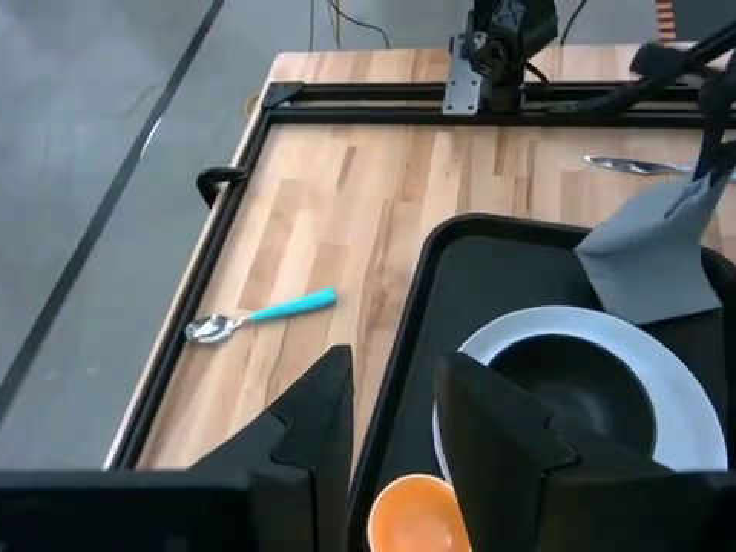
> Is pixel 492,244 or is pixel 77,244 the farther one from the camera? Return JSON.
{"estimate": "pixel 77,244"}
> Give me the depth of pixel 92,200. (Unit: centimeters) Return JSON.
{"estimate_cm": 211}
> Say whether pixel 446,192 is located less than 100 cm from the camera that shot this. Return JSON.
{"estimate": true}
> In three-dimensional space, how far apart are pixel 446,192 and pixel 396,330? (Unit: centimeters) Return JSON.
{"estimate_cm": 24}
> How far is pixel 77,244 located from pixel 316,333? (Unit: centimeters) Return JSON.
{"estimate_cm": 178}
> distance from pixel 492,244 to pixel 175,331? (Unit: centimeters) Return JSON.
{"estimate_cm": 43}
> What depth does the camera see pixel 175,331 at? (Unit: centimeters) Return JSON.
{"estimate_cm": 64}
